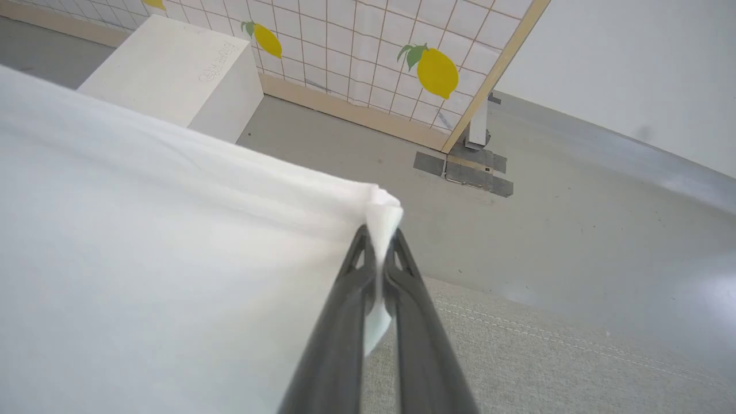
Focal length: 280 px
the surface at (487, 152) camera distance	71.9 centimeters
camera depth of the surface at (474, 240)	61.8 centimeters
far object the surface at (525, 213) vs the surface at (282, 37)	the surface at (525, 213)
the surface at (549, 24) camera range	55.1 centimeters
